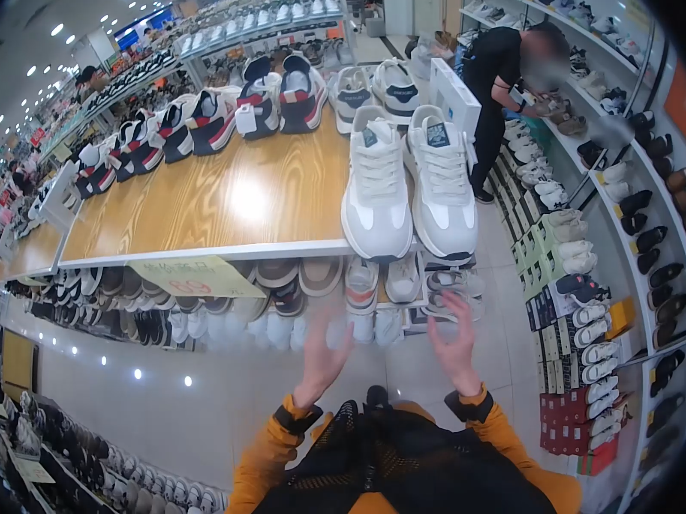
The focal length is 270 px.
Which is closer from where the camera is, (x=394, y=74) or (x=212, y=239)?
(x=212, y=239)

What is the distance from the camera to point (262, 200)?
0.456m

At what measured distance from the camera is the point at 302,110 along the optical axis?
1.645 ft

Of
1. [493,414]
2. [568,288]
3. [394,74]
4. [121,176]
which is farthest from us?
[568,288]

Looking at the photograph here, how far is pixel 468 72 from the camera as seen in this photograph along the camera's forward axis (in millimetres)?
1088

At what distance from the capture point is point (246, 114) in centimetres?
46.1

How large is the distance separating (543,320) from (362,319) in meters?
1.139

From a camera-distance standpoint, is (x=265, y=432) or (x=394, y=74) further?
(x=394, y=74)

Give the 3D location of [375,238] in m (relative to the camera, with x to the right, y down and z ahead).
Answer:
(0.043, -0.025, 0.352)

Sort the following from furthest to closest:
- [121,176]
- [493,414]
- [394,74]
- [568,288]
[568,288] > [121,176] > [394,74] > [493,414]

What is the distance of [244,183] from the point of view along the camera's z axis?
1.568 ft

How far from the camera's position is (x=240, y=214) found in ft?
1.462

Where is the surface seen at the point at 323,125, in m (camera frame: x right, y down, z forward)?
(-0.040, -0.292, 0.536)

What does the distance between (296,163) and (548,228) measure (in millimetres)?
1456

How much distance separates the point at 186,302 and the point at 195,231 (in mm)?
385

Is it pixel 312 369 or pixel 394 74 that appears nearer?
pixel 312 369

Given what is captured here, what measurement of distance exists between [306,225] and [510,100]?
1406mm

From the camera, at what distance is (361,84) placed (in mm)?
464

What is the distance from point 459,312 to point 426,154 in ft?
0.789

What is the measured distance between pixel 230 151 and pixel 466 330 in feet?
1.965

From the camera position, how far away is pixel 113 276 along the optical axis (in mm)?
647

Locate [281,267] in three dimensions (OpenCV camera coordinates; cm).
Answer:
(-13.5, 2.3, 56.9)

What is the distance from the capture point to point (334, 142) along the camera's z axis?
51.0cm
